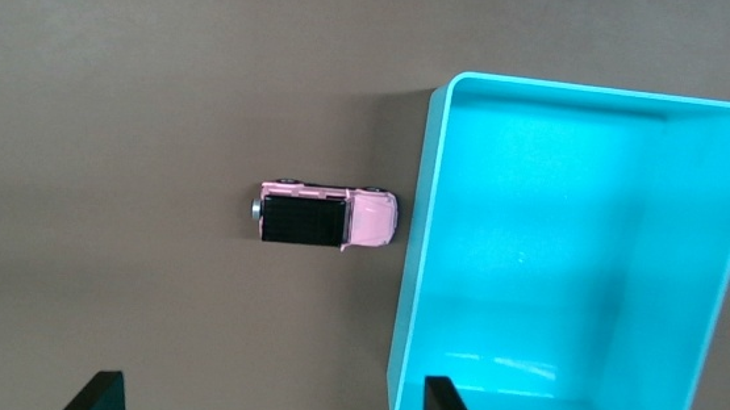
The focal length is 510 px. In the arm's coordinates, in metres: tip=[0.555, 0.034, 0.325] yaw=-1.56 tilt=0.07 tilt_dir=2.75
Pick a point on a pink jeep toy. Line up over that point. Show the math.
Pink jeep toy: at (296, 210)
Spot straight below the gripper: (306, 207)
Gap right in the picture ≈ -0.008 m
Gap up in the picture ≈ -0.003 m
Picture right, in the arm's axes = (cos(yaw), sin(yaw)) = (cos(-1.56), sin(-1.56)) = (0.011, -1.000)
Picture up, in the arm's axes = (-sin(yaw), cos(yaw)) = (1.000, 0.011)
Move = gap right × picture right + gap up × picture up = -0.008 × (0.011, -1.000) + (-0.003) × (1.000, 0.011) = (-0.003, 0.008) m
Target = tip + move = (0.555, 0.034) + (-0.003, 0.008) = (0.552, 0.042) m
Distance to move = √((-0.003)² + 0.008²) = 0.009 m
Lined up to begin with (within 0.02 m)? 0.009 < 0.02, so yes
